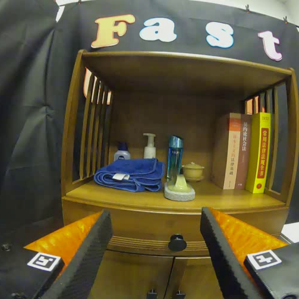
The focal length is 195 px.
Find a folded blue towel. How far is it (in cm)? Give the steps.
Location: (130, 174)
Opposite edges: (93, 175), (163, 175)
Apparent span = 163 - 93 = 70 px
True span ≈ 21.1 cm
Depth = focal length · true span / apparent span = 195 · 21.1 / 70 = 58.8 cm
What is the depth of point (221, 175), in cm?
63.5
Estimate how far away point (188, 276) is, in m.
0.362
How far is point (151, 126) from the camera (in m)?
0.803
